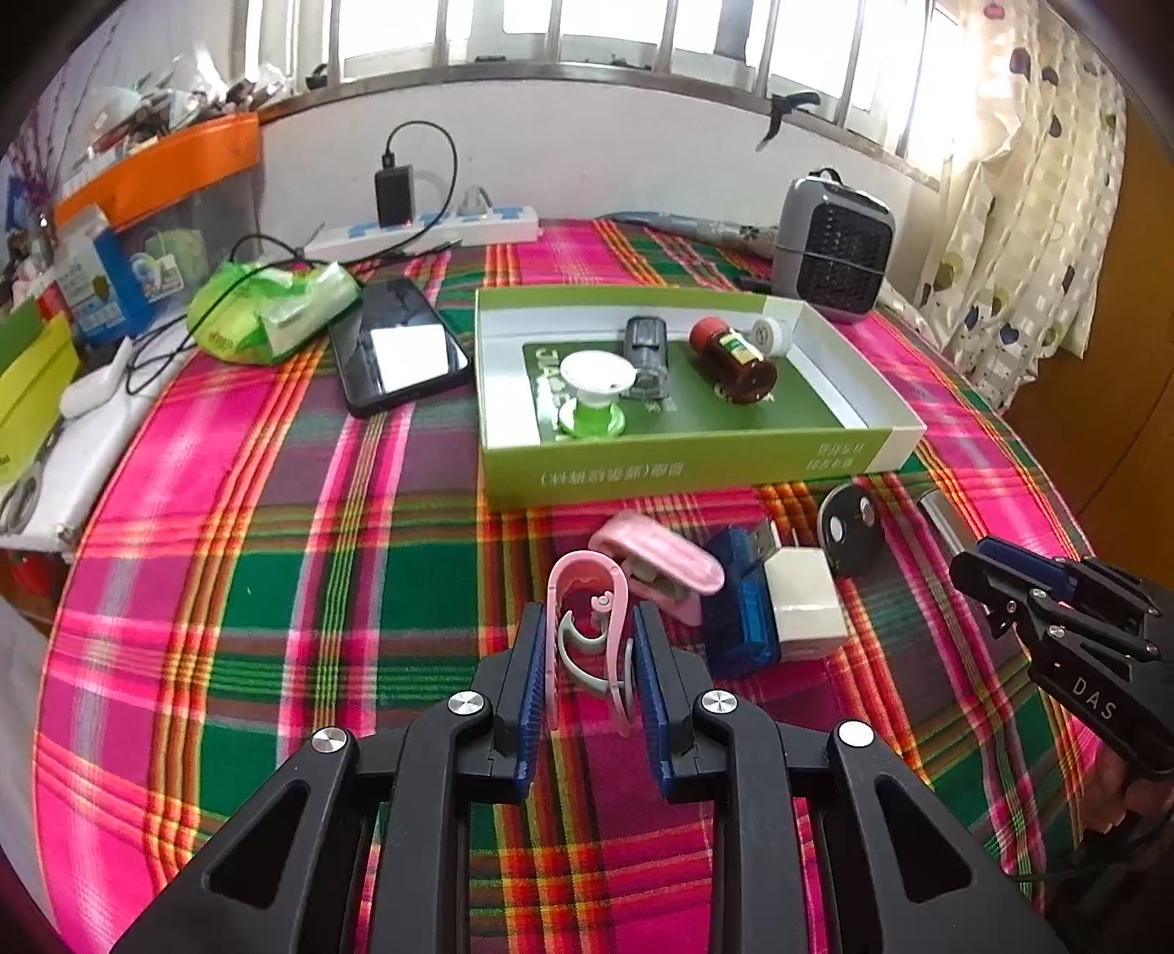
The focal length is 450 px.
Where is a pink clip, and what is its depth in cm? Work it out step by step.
Position in the image: (670, 571)
Endpoints: (598, 530), (706, 594)
Size in the image = √((706 - 598)² + (594 - 530)²) = 126 px
Real size ≈ 4.3 cm
Depth = focal length × real size / size in the image = 450 × 4.3 / 126 = 15.4 cm
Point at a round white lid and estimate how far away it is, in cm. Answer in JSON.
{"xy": [596, 376], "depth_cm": 19.5}
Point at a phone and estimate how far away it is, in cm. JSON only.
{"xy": [397, 352], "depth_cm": 24.5}
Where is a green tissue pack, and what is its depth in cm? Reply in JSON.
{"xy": [275, 310], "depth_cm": 22.0}
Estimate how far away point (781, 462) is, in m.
0.196
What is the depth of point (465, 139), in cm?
41.2
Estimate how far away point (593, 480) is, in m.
0.180
